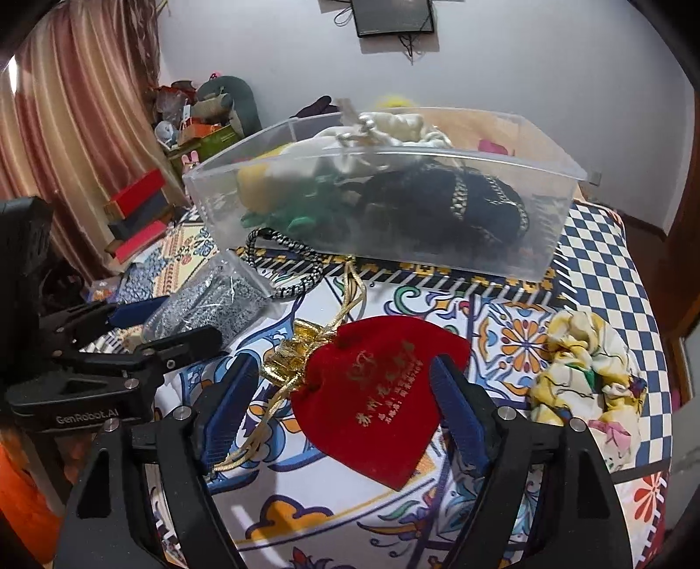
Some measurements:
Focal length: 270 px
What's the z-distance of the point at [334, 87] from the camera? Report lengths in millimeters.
~1243 mm
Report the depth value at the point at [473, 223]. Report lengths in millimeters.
~123 mm
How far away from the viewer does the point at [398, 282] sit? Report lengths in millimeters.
~166 mm
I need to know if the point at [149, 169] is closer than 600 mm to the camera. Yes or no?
no
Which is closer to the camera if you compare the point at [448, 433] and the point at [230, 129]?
the point at [448, 433]
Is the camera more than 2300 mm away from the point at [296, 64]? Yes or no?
no
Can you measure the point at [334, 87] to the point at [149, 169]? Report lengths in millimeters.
~1270 mm
